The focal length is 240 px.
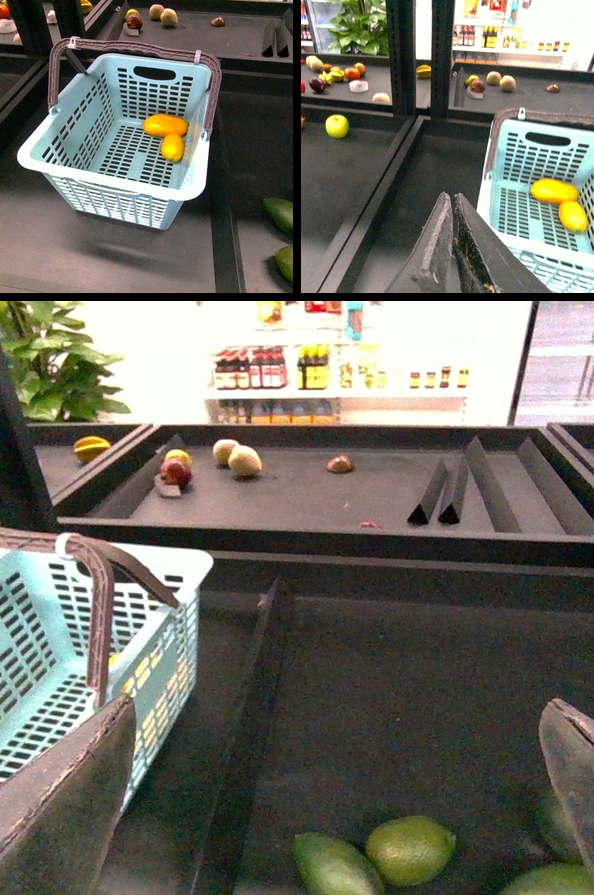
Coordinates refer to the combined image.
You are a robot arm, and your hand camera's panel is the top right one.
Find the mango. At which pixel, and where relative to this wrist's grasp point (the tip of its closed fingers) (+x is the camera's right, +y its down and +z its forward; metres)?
(554, 190), offset (0.273, 0.089, 0.542)

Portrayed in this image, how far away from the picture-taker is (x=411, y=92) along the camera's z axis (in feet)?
2.973

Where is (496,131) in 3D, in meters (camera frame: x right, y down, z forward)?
(0.089, -0.027, 0.453)

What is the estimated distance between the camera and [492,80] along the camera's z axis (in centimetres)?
144.8

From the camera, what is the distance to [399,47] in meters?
0.804

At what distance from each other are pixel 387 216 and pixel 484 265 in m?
0.577

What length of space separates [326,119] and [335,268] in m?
0.700

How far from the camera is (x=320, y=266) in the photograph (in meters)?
0.428

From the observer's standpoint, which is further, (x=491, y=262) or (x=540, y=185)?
(x=540, y=185)

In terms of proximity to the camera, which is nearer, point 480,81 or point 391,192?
point 391,192

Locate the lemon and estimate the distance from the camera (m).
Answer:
[572,215], 0.580 m

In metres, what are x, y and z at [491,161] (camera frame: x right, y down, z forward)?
(0.078, 0.028, 0.449)

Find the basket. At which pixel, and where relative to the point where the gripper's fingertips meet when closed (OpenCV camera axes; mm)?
(508, 183), offset (174, 82, 611)

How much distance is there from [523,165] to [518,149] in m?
0.051

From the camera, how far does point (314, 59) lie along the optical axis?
5.182ft

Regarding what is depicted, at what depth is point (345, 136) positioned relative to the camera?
90.7 cm

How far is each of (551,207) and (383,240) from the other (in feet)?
1.415

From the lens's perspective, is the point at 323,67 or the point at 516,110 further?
the point at 323,67

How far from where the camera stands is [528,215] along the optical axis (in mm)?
625

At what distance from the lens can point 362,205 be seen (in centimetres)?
55.1
